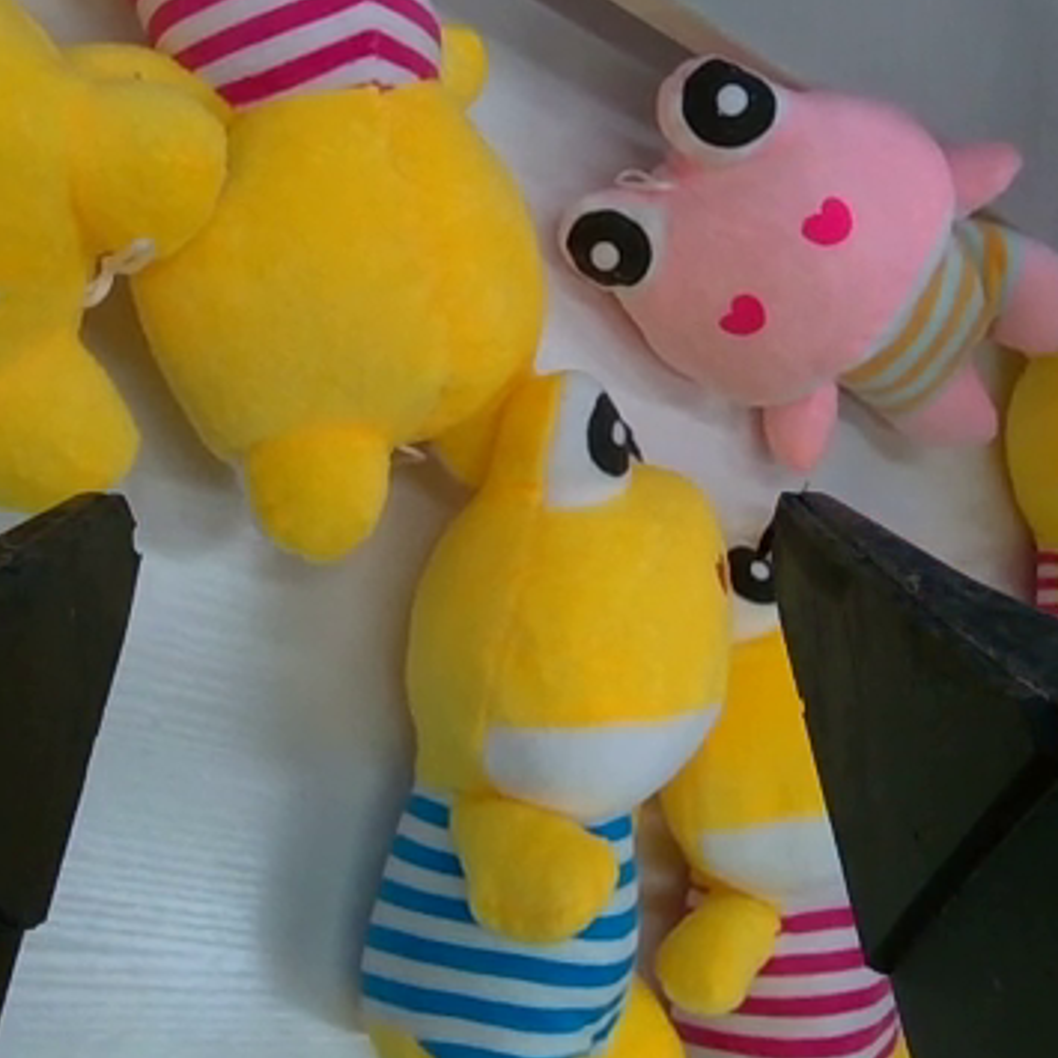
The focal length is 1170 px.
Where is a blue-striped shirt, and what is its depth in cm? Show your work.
Pixel: (499, 1008)
Opposite edges: (369, 925), (632, 958)
Span in pixels = √((632 − 369)² + (958 − 925)²) = 265 px
Real span ≈ 7.1 cm
Depth = focal length × real span ÷ span in pixels = 1170 × 7.1 ÷ 265 = 31.3 cm
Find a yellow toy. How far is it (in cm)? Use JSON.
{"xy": [353, 308], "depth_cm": 26.9}
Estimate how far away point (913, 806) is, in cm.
10.3
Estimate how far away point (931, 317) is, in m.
0.41
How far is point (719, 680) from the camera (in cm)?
31.3
